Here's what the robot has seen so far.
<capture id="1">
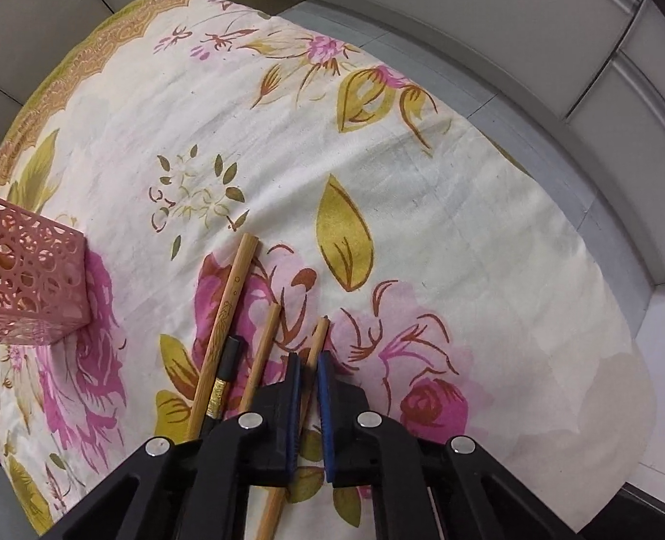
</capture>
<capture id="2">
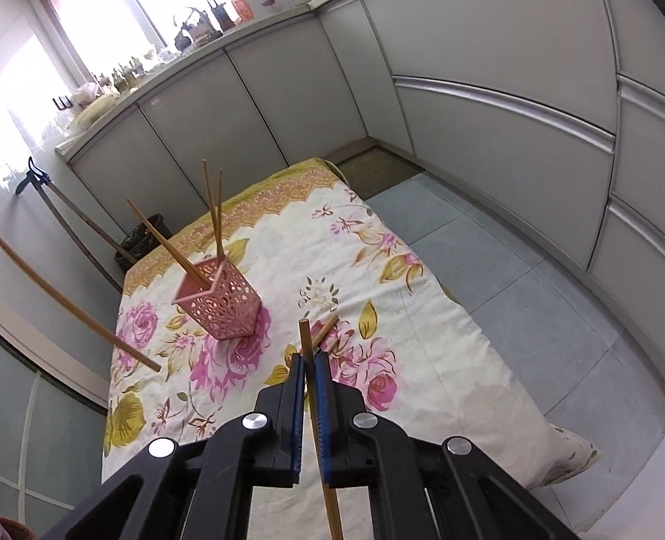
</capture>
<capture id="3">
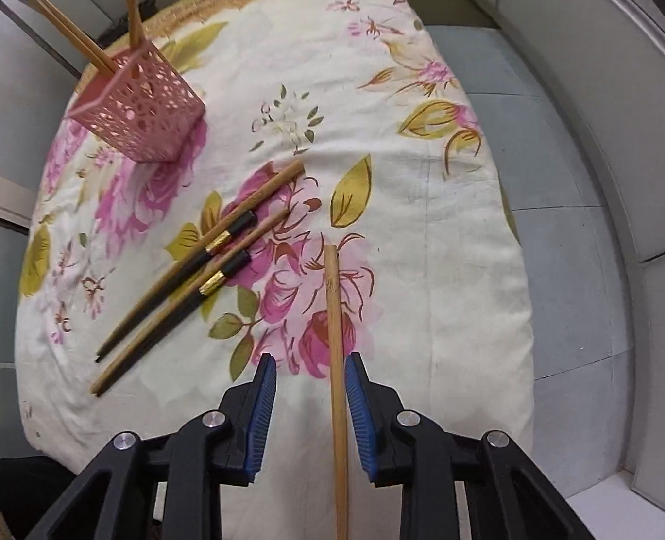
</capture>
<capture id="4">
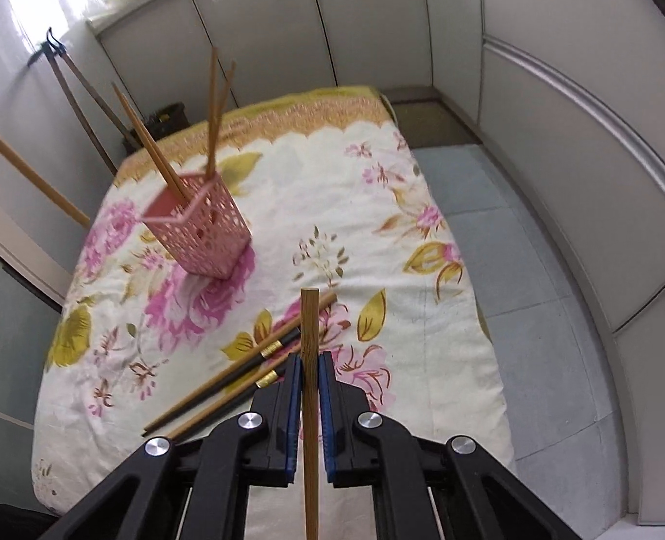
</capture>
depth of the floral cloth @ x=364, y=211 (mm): 341
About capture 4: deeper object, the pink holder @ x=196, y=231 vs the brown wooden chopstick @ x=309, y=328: pink holder
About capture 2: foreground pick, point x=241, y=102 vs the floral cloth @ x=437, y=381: floral cloth @ x=437, y=381
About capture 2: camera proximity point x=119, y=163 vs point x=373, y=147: point x=119, y=163
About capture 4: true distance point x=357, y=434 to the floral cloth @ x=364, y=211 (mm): 293
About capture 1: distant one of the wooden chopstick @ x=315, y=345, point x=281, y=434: wooden chopstick @ x=315, y=345
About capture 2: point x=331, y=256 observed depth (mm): 456
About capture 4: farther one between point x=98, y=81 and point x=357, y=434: point x=98, y=81
